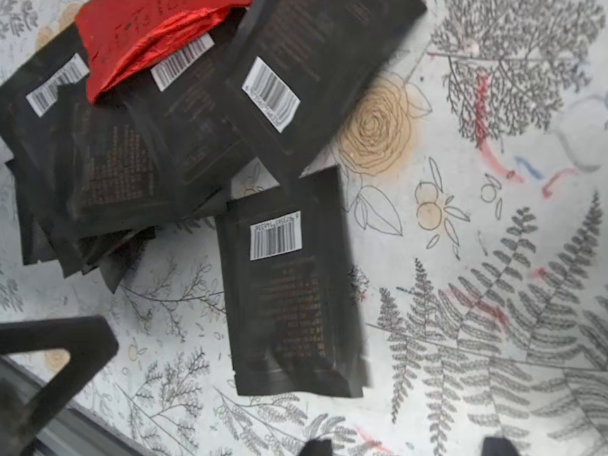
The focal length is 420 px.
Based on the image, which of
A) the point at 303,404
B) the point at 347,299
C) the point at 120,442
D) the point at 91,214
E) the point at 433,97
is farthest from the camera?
the point at 120,442

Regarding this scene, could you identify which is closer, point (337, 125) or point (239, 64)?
point (337, 125)

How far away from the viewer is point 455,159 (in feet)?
0.487

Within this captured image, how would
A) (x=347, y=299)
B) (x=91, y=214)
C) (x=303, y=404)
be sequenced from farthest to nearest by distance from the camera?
(x=91, y=214), (x=303, y=404), (x=347, y=299)

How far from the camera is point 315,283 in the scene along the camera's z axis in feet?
0.608

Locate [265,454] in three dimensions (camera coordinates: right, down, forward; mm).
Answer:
(-16, 101, 216)

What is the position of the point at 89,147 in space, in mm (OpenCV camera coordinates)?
(-105, -39, 250)

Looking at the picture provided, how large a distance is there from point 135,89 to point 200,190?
68 millimetres

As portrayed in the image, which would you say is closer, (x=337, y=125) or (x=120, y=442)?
(x=337, y=125)

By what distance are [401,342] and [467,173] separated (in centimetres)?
6.7

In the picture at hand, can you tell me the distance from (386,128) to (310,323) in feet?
0.272

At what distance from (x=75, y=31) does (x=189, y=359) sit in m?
0.181

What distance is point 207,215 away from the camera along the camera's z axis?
0.230 metres

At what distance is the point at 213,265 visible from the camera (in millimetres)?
240

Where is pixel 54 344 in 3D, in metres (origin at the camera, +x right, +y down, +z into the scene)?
(-0.087, 0.039, 0.182)

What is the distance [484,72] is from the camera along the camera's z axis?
0.140 meters

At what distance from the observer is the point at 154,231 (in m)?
0.273

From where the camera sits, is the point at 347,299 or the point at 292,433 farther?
the point at 292,433

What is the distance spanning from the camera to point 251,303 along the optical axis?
214mm

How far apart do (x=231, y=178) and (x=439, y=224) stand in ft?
0.346

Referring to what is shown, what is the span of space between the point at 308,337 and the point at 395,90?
0.338 feet

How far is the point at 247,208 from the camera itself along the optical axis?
0.221 meters

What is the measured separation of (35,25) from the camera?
37.6cm
